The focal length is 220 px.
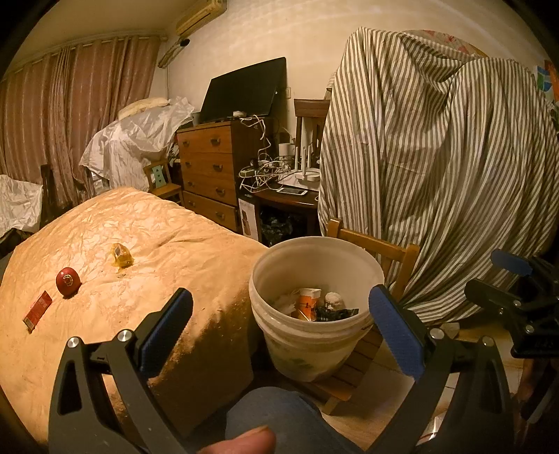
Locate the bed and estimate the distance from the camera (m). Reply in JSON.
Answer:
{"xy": [140, 265], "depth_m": 0.443}

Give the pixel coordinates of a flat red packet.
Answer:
(37,310)

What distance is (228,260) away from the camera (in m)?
0.468

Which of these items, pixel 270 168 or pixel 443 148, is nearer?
pixel 443 148

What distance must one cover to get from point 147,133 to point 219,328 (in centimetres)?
206.5

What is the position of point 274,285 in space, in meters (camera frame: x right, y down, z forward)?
(-0.015, 0.124, 0.472)

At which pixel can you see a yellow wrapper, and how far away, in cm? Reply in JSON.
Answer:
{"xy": [121, 255], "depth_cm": 43.5}

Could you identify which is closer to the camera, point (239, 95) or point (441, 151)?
point (441, 151)

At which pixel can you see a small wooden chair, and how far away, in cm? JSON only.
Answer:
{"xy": [377, 248], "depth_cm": 51.7}

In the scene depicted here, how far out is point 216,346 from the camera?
1.097 feet

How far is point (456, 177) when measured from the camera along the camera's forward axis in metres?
0.575

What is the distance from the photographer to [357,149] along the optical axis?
74.9cm

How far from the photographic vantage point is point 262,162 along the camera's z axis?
1.319 meters

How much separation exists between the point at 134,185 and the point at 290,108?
1.563 m

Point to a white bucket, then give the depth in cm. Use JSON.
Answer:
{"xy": [316, 349], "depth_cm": 30.9}

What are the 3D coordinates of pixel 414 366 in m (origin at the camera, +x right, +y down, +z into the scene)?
(0.054, 0.055, 0.061)

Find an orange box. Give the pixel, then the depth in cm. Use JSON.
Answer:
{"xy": [307, 300], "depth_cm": 50.1}

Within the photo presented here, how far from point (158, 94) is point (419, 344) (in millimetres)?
3195

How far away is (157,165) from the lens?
5.949 feet

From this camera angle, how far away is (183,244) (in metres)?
0.525

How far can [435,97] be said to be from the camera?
56.0 cm

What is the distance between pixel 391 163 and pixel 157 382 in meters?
0.914

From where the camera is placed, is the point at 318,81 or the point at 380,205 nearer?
the point at 380,205
